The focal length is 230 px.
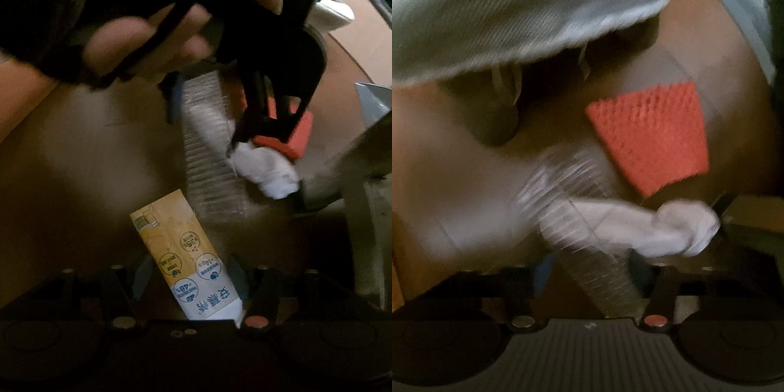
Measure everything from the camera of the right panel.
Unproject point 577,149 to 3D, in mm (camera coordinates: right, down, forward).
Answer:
(-10, -42, 206)

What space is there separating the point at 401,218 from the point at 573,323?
10.05 inches

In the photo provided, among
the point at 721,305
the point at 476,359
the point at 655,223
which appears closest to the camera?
the point at 476,359

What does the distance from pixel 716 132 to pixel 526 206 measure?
0.206m

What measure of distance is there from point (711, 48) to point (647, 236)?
0.745 feet

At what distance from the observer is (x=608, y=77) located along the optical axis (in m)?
0.199

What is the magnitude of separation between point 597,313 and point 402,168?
27.1 centimetres

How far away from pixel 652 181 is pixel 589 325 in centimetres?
16.4

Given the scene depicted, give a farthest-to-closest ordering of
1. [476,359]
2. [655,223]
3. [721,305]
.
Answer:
1. [655,223]
2. [721,305]
3. [476,359]

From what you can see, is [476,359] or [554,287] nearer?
[476,359]

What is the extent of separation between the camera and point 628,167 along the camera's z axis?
7.99 inches

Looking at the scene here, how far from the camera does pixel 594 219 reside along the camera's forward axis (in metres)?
0.192

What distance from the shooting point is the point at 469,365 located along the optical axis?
0.036 meters

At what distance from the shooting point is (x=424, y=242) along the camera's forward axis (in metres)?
0.202

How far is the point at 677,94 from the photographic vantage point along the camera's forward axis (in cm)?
19.7

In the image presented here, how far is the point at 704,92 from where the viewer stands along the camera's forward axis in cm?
20.2

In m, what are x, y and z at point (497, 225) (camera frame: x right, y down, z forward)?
(-0.085, 0.028, 0.205)

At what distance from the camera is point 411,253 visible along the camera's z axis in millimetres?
204

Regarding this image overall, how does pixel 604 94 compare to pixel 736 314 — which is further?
pixel 604 94

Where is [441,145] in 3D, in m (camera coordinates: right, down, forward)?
(-0.152, -0.053, 0.197)

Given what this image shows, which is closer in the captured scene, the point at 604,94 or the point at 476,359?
the point at 476,359

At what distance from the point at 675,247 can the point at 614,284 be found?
0.072 metres

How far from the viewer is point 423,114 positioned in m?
0.194
